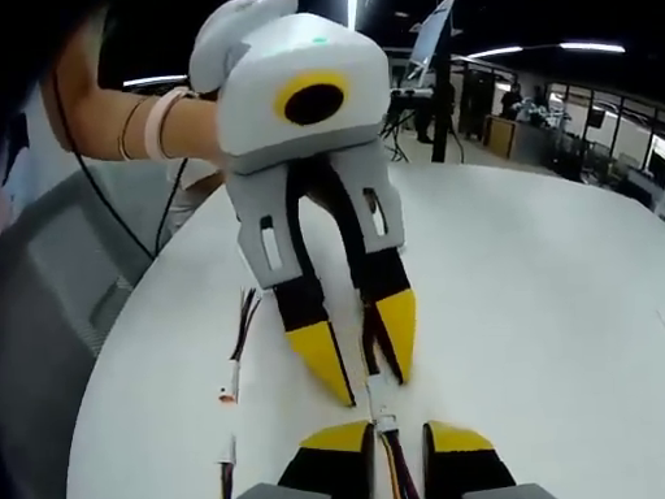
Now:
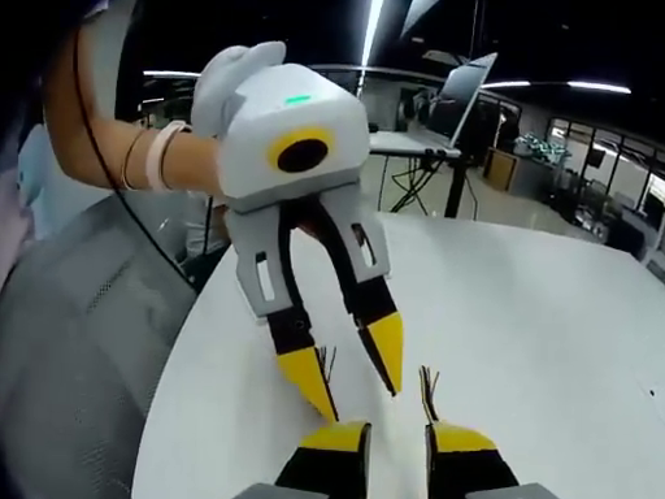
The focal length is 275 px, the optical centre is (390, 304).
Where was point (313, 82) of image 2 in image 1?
moved
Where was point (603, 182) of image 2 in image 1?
[606, 144]
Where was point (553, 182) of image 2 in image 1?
[556, 146]
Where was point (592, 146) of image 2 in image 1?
[592, 108]
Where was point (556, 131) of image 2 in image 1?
[554, 96]
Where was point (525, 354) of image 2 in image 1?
[515, 288]
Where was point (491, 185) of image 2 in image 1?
[492, 152]
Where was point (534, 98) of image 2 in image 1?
[529, 64]
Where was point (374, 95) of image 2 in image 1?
hidden
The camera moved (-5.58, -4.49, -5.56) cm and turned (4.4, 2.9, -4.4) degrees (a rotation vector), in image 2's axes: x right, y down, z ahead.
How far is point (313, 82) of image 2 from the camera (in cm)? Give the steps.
Same point in image 1: it moved, so can't triangulate
Depth by eye ≈ 8.6 cm
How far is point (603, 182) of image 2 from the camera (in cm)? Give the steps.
Same point in image 1: (606, 144)
Lens distortion: too large to triangulate
Depth by eye ≈ 311.0 cm
